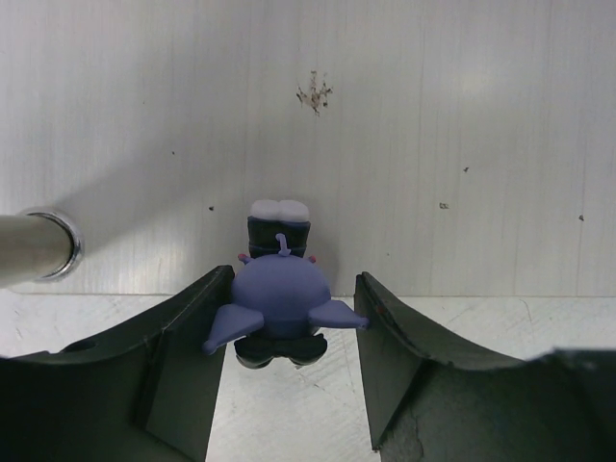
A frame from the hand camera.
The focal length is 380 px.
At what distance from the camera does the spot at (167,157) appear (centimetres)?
Roughly 16.0 cm.
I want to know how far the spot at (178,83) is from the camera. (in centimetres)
Roughly 16.0 cm.
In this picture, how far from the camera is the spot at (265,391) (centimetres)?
Roughly 23.6 cm.
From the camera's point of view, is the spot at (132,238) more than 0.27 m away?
No.
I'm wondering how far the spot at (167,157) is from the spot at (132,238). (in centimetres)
Roughly 3.7 cm.
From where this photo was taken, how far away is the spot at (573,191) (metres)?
Roughly 0.187 m.
